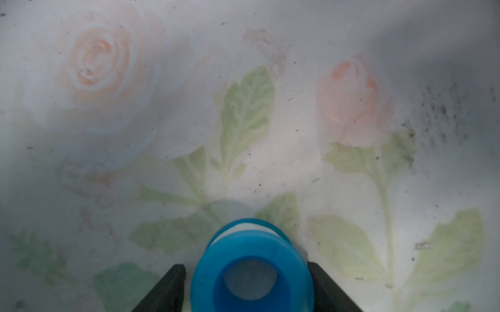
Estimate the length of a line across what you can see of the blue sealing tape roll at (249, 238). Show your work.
Actual size ≈ 4.8 cm
Edges: (197, 265), (306, 265)
Size in pixels = 306 - 197 = 109 px
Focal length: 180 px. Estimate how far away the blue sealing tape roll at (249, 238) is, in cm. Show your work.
Distance from the camera = focal length · actual size / size in pixels = 180 · 4.8 / 109 = 7.9 cm
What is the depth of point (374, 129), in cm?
9.9
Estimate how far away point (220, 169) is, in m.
0.099
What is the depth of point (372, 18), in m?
0.102
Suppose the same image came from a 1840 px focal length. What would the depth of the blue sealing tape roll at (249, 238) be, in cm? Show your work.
Distance from the camera = focal length · actual size / size in pixels = 1840 · 4.8 / 109 = 81.0 cm
